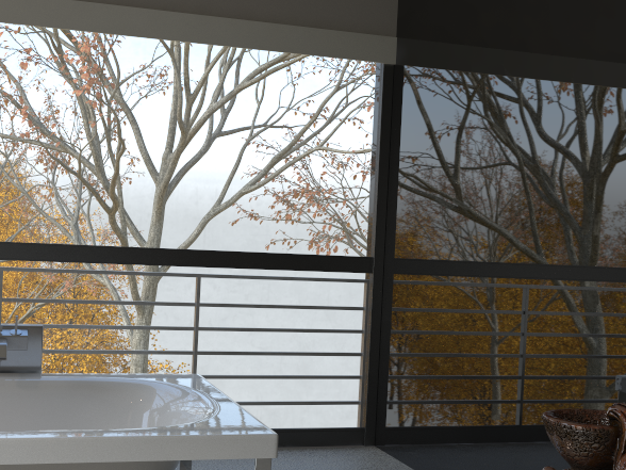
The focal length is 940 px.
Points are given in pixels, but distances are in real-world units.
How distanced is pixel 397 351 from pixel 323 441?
2.26 feet

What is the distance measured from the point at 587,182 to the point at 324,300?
12.5 feet

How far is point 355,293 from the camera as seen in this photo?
7.39 metres

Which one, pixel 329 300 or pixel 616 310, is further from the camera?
pixel 329 300

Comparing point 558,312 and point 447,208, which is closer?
point 558,312

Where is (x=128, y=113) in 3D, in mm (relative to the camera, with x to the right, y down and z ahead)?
(-3572, -2345, 18177)

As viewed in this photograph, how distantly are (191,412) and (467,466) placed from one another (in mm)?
1387

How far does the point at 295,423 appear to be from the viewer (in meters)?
7.08

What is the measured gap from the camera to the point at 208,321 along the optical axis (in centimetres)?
680

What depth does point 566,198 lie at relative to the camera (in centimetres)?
373

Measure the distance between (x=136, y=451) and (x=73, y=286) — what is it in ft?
103

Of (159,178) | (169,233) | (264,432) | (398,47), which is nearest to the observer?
(264,432)

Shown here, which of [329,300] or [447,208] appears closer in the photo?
[447,208]

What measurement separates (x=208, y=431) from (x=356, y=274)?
4274 mm

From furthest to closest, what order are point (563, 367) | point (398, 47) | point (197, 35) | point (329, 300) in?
point (329, 300) → point (398, 47) → point (197, 35) → point (563, 367)

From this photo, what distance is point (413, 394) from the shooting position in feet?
16.3

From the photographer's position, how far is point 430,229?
191 inches

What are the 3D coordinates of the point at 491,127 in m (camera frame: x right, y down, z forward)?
(0.81, -0.49, 4.32)

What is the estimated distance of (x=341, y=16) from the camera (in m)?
5.29

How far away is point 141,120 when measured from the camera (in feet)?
22.3

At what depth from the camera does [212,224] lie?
272 inches

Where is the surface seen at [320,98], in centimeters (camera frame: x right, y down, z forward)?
(6, -108, 753)

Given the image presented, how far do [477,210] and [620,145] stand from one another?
105cm
